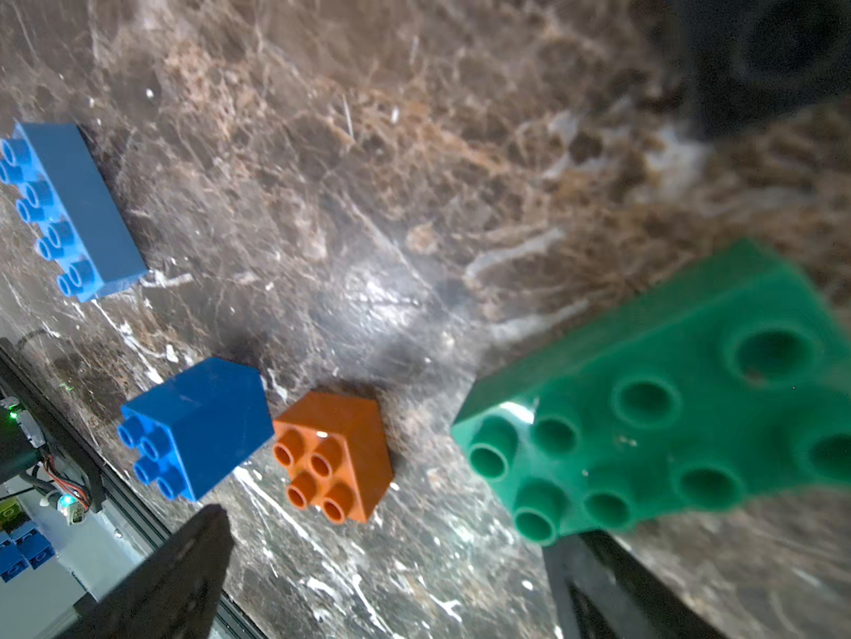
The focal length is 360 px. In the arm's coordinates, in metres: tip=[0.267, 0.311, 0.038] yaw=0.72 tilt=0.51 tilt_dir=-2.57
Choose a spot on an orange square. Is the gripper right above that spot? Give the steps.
Orange square: pixel (332, 456)
Where the gripper would land: (431, 455)
Offset right in the image ≈ -0.024 m
Offset up in the image ≈ 0.006 m
Image right, in the arm's axes = (cos(yaw), sin(yaw)) = (cos(0.72), sin(0.72)) = (0.752, 0.659)
Image up, in the arm's axes = (-sin(yaw), cos(yaw)) = (-0.659, 0.752)
Move = offset right × image right + offset up × image up = -0.024 × (0.752, 0.659) + 0.006 × (-0.659, 0.752) = (-0.022, -0.011) m
New position = tip + move = (0.267, 0.311) + (-0.022, -0.011) = (0.245, 0.300) m
Distance to move = √((-0.022)² + (-0.011)²) = 0.025 m
Lined up (within 0.02 m)? 0.025 ≥ 0.02, so no
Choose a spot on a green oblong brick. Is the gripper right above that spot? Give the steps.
Green oblong brick: pixel (681, 399)
Where the gripper would land: (431, 455)
Offset right in the image ≈ 0.050 m
Offset up in the image ≈ 0.051 m
Image right, in the arm's axes = (cos(yaw), sin(yaw)) = (cos(0.72), sin(0.72)) = (0.752, 0.659)
Image up, in the arm's axes = (-sin(yaw), cos(yaw)) = (-0.659, 0.752)
Move = offset right × image right + offset up × image up = 0.050 × (0.752, 0.659) + 0.051 × (-0.659, 0.752) = (0.004, 0.071) m
New position = tip + move = (0.267, 0.311) + (0.004, 0.071) = (0.271, 0.382) m
Distance to move = √(0.004² + 0.071²) = 0.071 m
Lined up (within 0.02 m)? 0.071 ≥ 0.02, so no
